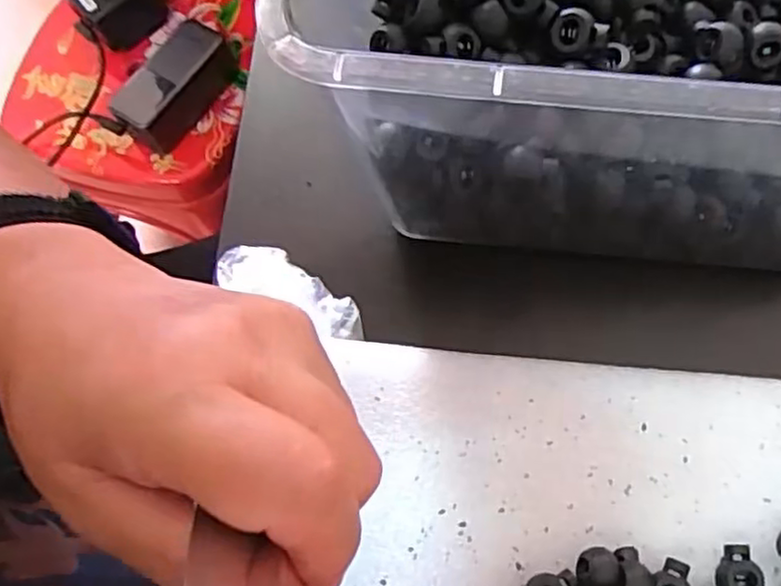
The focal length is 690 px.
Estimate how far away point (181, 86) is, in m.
0.681
